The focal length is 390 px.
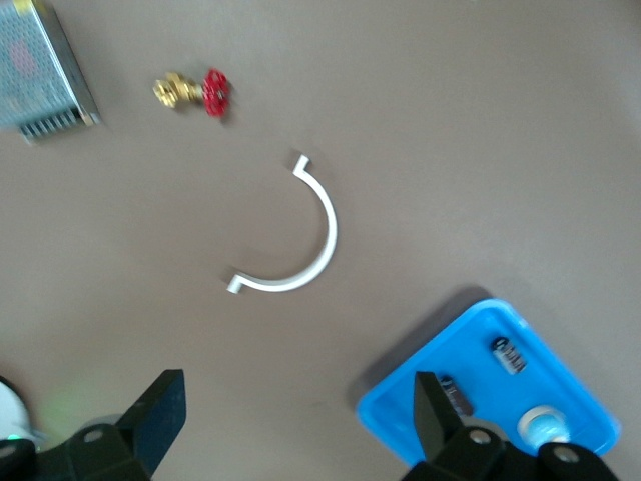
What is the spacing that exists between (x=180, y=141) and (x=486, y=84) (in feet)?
1.257

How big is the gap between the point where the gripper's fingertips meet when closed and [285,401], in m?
0.448

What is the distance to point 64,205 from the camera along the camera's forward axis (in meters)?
0.494

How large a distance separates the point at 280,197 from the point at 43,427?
0.498 meters

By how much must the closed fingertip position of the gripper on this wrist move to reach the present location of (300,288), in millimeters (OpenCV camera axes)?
(-21, -3, 368)

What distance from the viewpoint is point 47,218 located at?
1.632 feet

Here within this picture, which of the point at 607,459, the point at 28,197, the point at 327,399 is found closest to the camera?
the point at 28,197

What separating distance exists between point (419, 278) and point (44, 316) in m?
0.519

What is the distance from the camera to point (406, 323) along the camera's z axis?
1.806ft

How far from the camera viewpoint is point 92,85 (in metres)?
0.459

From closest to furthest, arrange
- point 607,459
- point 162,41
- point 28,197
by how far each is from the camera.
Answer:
point 162,41
point 28,197
point 607,459

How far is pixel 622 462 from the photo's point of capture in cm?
62.6

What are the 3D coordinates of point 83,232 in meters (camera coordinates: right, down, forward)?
(-0.314, -0.015, 0.503)

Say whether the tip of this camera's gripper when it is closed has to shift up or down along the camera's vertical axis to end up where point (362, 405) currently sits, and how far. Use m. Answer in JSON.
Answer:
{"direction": "down", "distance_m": 0.164}

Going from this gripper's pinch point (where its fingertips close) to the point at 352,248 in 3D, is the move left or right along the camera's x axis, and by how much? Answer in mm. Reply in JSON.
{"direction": "right", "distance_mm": 48}

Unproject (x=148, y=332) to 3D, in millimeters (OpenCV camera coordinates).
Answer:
(-245, 122, 541)

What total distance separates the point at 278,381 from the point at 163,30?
48.0 centimetres

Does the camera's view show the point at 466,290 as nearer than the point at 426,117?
No

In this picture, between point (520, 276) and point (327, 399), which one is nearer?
point (520, 276)

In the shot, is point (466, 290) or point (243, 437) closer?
point (466, 290)

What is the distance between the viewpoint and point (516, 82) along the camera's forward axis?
47.4cm

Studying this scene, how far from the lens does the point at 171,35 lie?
1.472 feet

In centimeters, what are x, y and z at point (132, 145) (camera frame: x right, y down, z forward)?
(-23.7, -12.3, 47.8)

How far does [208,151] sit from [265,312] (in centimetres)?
22.6

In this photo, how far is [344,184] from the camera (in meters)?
0.499

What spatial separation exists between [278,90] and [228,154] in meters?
0.099

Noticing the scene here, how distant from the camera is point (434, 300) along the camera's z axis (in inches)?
21.38
